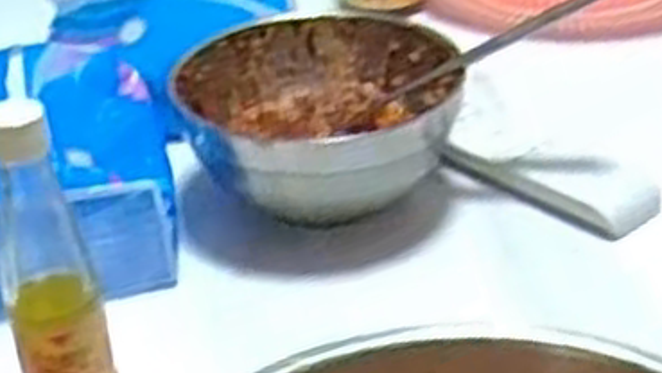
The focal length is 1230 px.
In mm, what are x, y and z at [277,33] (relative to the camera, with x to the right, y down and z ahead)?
(-28, -78, 629)

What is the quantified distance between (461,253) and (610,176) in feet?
0.260

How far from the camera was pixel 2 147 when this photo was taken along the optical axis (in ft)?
1.352

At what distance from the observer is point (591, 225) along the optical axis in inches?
22.36

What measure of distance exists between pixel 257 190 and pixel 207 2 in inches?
5.85

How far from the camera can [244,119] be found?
613mm

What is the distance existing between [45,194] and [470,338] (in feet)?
0.512

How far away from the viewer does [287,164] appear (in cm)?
55.2

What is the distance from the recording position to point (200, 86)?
0.607 metres

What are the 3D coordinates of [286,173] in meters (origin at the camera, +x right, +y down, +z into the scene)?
(-0.020, -0.006, 0.552)

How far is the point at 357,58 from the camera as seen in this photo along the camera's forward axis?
0.629 m

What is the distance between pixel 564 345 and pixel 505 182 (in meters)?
0.186

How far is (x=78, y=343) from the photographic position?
44.4 centimetres

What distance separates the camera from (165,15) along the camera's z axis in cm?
65.4

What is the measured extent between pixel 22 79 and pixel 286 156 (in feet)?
0.429

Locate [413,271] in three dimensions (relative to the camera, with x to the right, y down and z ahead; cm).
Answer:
(3.8, 4.0, 57.0)

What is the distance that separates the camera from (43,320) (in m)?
0.438

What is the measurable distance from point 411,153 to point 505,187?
0.183 feet
